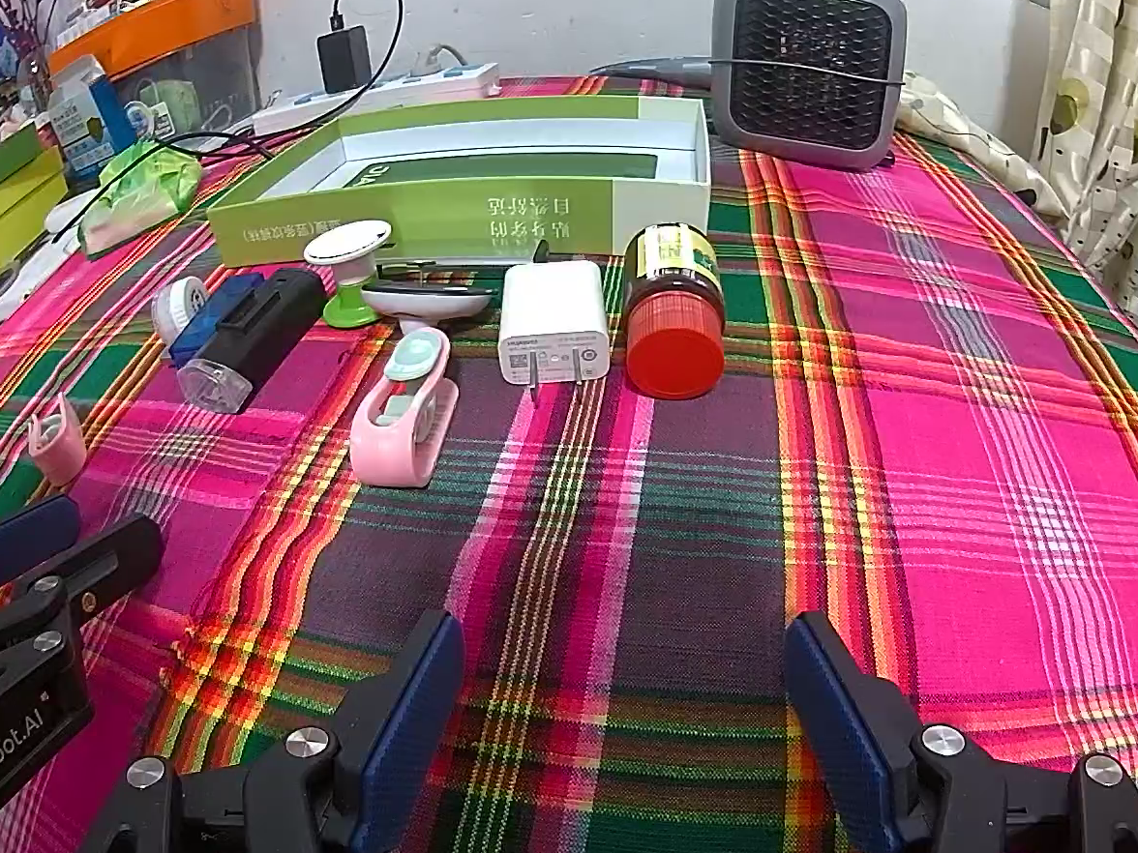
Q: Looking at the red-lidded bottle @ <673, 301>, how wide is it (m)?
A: I'd say 0.028 m.
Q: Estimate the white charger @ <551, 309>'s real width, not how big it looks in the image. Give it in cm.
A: About 3.1 cm across.
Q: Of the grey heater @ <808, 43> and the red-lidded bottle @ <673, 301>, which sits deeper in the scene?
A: The grey heater, it's more distant.
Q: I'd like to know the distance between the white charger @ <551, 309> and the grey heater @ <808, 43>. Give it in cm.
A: 25.3 cm
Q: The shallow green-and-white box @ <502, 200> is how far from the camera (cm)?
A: Looks like 21.5 cm.
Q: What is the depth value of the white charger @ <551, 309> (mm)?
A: About 172 mm from the camera.
